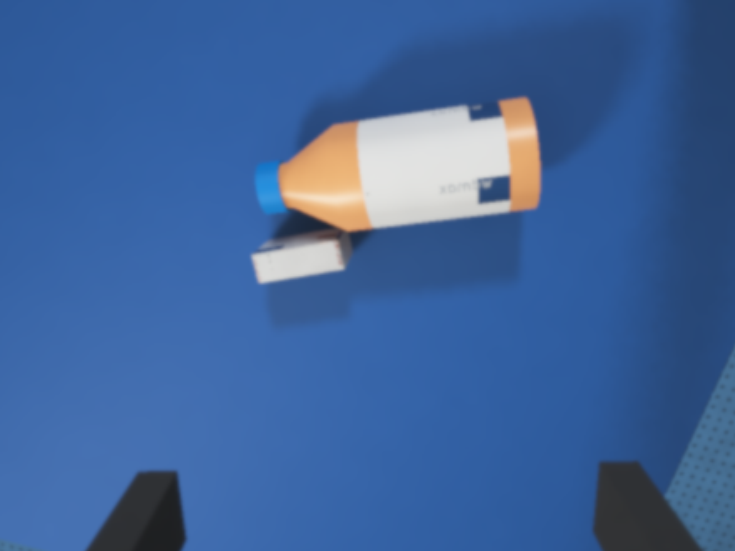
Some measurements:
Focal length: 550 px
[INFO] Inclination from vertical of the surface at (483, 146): 71°
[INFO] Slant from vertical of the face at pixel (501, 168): 86°
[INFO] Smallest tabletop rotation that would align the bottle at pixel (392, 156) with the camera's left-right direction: 9°
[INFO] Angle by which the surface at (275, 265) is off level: 0°
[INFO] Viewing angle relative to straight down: 19°
